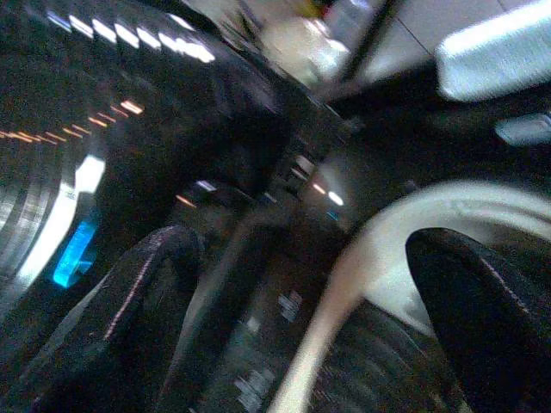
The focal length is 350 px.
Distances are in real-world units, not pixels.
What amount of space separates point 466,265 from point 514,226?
0.285m

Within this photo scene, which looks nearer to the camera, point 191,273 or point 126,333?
point 126,333

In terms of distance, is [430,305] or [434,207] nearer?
[430,305]

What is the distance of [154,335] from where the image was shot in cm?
7.3

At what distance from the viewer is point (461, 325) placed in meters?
0.078

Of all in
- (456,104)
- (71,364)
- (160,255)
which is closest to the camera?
(71,364)

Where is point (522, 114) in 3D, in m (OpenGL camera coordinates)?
(0.171, 0.065, -0.244)

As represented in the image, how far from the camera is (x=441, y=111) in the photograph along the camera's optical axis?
0.288 m

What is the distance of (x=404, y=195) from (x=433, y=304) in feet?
0.966

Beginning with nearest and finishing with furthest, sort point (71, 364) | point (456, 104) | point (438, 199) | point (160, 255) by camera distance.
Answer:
point (71, 364) < point (160, 255) < point (456, 104) < point (438, 199)

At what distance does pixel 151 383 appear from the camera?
73mm

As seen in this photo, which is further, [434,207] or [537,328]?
[434,207]

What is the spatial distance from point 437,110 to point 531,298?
0.261 metres

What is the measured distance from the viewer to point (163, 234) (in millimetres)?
84

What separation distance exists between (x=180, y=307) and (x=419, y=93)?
10.87 inches

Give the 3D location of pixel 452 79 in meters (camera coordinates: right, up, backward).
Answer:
(0.133, 0.097, -0.265)

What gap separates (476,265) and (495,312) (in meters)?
0.011

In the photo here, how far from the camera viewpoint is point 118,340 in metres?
0.060

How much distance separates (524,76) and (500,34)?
31 mm

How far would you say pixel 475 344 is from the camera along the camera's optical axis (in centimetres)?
7.2

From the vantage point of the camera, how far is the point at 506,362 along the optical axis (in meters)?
0.064

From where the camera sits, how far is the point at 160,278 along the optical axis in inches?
2.98

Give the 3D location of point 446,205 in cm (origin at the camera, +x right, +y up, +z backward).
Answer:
(16.5, 0.2, -34.2)
